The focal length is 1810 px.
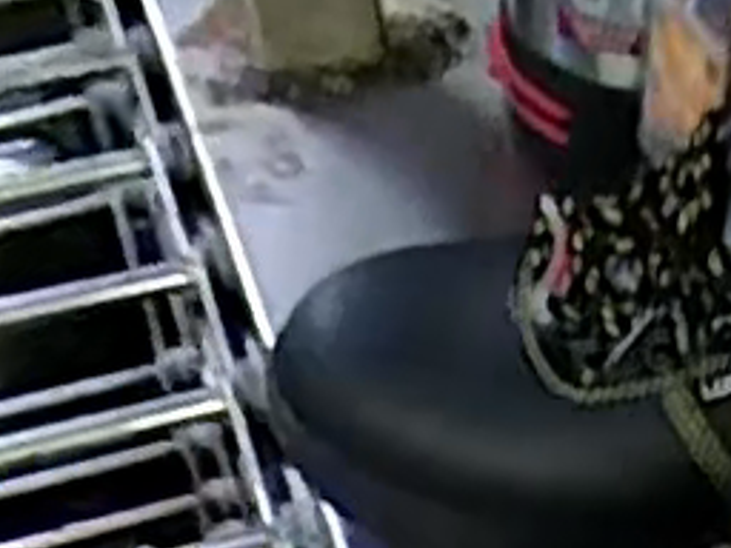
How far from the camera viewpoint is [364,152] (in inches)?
27.33

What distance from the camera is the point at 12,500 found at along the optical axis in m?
1.081

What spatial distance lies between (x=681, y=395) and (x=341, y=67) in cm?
27.6

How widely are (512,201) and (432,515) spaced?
0.188 m

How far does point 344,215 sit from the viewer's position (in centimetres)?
68.1

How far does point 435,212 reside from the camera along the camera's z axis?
26.79 inches

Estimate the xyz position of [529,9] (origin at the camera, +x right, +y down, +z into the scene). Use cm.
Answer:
(7.1, -11.4, 79.0)

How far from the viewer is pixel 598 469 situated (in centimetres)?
51.1

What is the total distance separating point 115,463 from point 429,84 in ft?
1.426

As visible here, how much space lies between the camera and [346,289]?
0.552 meters

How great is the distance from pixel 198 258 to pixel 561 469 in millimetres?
228

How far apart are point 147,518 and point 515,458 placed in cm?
62.2

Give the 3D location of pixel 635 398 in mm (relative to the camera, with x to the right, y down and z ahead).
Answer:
(75, 34, 500)

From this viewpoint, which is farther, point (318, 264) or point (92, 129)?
point (92, 129)

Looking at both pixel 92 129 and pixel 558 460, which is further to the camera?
pixel 92 129

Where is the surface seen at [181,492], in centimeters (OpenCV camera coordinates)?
(-11.1, 13.2, 110.5)

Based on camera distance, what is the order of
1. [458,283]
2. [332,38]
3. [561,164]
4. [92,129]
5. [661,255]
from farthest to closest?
[92,129] → [332,38] → [561,164] → [458,283] → [661,255]

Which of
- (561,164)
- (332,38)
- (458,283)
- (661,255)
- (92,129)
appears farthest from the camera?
(92,129)

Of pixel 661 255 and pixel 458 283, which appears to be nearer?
pixel 661 255

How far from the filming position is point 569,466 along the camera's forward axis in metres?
0.515

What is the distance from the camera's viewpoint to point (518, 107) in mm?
645

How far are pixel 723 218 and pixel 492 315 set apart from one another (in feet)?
0.280

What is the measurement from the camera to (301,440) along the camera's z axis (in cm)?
52.2
